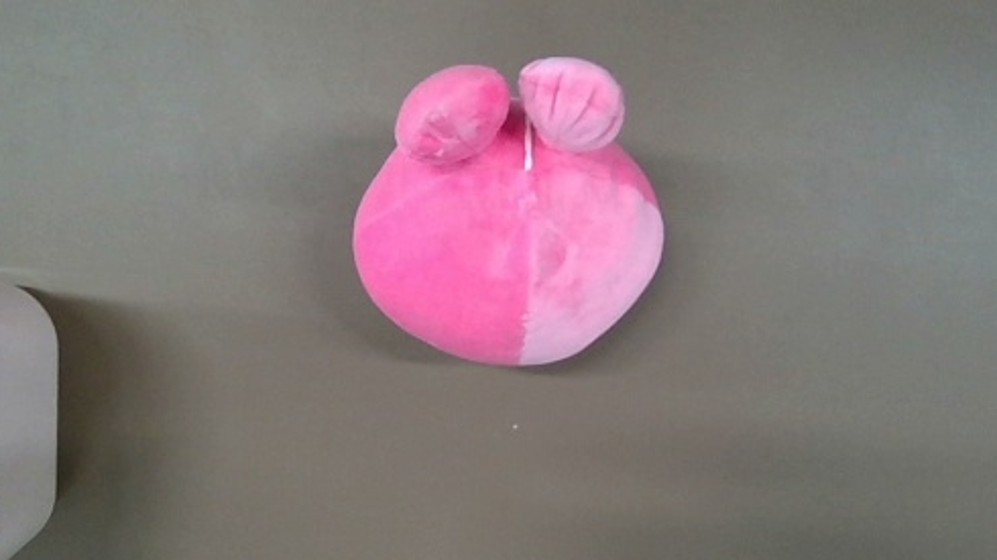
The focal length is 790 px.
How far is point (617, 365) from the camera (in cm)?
56.9
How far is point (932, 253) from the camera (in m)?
0.56
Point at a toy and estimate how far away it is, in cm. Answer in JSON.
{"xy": [507, 239], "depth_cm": 42.3}
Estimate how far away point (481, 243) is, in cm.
42.7
